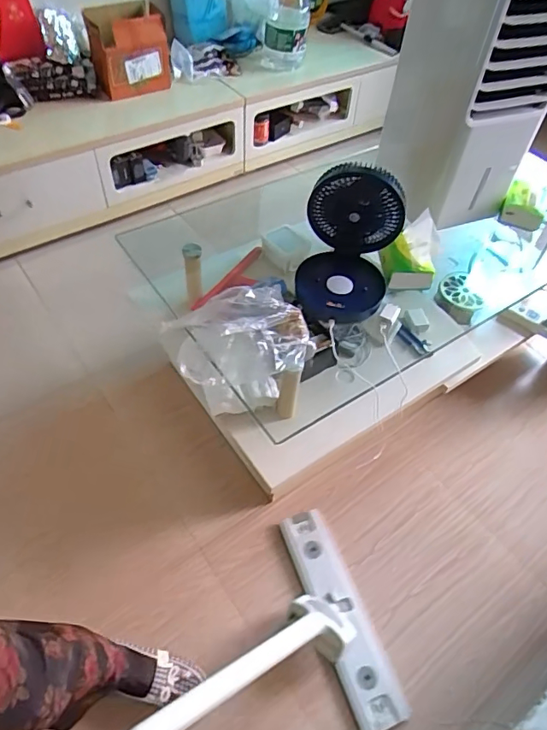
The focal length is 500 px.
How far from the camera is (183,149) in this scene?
78.93 inches

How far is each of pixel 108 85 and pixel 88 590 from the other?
1755 mm

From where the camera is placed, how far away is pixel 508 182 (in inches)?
51.21

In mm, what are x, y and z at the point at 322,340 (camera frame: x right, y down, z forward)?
(113, -56, 1155)

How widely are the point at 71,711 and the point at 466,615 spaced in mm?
838

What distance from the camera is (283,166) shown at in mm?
2437

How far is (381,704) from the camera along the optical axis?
0.993 metres

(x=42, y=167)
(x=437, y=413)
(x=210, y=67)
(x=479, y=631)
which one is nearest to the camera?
(x=479, y=631)

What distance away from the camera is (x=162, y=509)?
50.96 inches

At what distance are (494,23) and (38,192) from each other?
1.425 metres

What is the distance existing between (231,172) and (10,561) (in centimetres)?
175.6

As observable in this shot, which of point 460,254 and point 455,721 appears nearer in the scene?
point 455,721

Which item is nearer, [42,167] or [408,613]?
[408,613]

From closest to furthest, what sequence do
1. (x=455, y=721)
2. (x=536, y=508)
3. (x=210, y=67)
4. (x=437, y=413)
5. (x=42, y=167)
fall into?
(x=455, y=721) → (x=536, y=508) → (x=437, y=413) → (x=42, y=167) → (x=210, y=67)

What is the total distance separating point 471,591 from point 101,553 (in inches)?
34.55

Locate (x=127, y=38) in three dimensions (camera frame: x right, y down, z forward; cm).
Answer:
(-55.8, -125.1, 191.4)

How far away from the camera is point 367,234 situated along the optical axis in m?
1.025

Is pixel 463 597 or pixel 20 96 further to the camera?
pixel 20 96

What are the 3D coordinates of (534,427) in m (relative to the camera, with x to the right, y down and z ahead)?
(0.777, 0.187, 1.488)

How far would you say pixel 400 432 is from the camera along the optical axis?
140.3 cm

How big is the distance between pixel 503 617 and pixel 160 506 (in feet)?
2.839

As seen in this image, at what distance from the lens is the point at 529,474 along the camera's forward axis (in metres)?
1.374

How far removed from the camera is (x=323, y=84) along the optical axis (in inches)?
91.13
